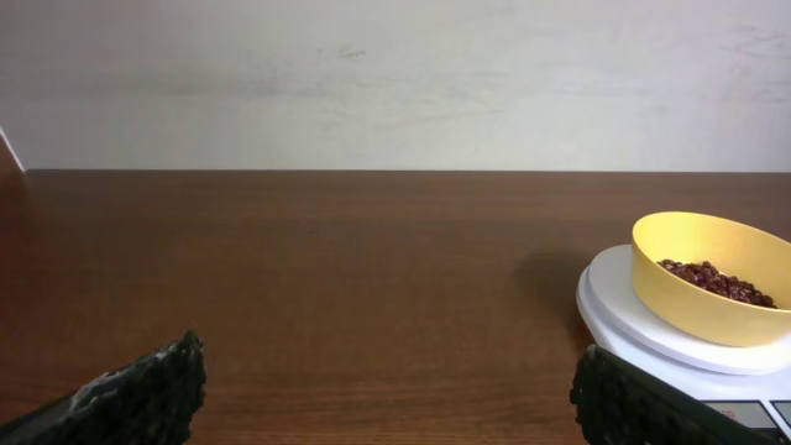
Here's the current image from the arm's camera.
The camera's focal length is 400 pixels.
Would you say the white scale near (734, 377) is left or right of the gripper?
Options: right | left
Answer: right
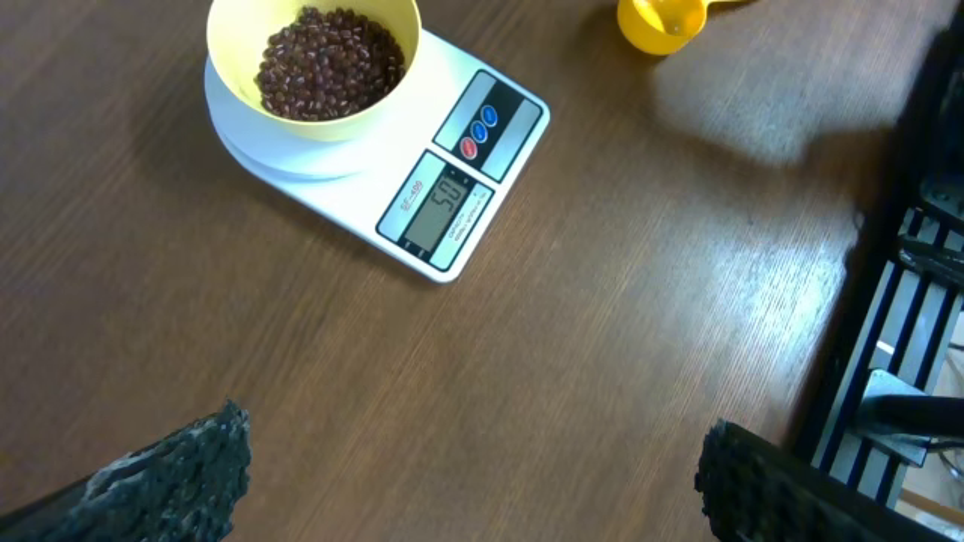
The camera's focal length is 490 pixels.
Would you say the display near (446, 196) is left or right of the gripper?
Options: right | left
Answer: left
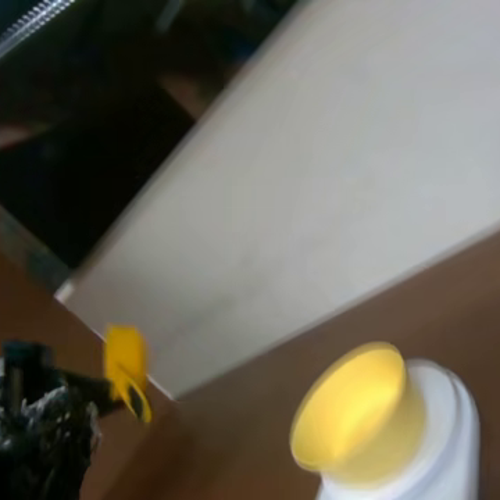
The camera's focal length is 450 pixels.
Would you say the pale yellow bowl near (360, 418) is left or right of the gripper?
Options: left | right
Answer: right
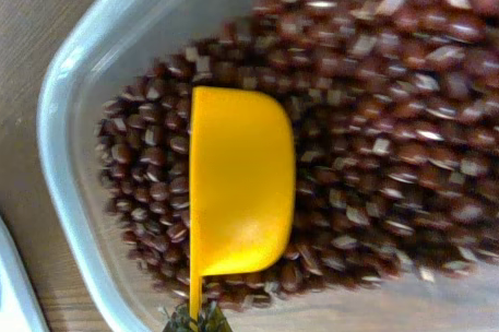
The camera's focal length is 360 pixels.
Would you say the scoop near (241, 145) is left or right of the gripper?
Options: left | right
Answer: right
